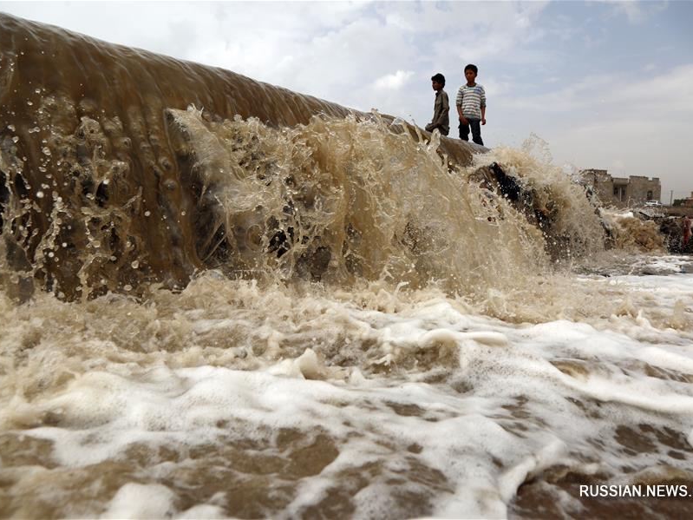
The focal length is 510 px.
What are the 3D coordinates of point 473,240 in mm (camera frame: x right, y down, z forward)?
(1110, -167, 4399)

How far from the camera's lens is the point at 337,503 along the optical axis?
1.25m

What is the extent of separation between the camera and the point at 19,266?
2696mm

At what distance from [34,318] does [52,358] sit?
1.80 feet

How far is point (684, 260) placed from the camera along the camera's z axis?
8.40 metres

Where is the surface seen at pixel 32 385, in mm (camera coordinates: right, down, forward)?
(-1108, 444, 1795)

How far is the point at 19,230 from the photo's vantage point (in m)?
2.75

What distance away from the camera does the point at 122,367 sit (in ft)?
6.67

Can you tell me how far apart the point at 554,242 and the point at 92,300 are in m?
7.26

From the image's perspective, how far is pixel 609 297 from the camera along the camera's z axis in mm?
4285

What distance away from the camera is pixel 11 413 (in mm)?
1570

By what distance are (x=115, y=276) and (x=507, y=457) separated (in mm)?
2508

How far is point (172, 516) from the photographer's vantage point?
1.18 metres

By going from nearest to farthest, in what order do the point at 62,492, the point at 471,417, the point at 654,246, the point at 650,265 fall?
the point at 62,492 → the point at 471,417 → the point at 650,265 → the point at 654,246

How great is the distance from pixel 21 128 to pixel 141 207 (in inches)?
31.1

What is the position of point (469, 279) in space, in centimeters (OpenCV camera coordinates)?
(100, 15, 412)

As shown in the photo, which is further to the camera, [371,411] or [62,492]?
[371,411]

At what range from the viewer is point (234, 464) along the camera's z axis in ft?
4.56

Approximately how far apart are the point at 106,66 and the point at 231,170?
44.1 inches

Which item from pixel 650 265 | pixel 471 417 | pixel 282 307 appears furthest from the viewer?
pixel 650 265

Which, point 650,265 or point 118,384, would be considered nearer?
point 118,384

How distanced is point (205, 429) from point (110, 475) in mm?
333

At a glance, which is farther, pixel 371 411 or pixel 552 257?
pixel 552 257
